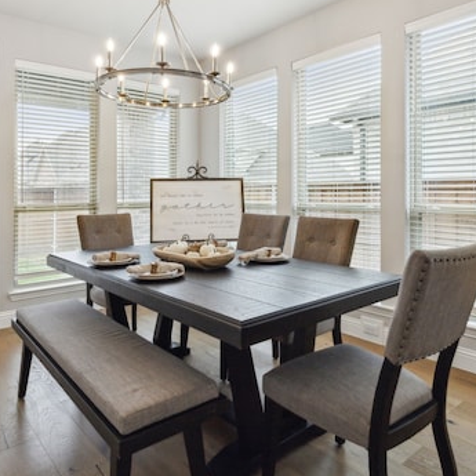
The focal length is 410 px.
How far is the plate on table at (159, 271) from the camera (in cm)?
199.2
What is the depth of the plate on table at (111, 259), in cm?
233.4
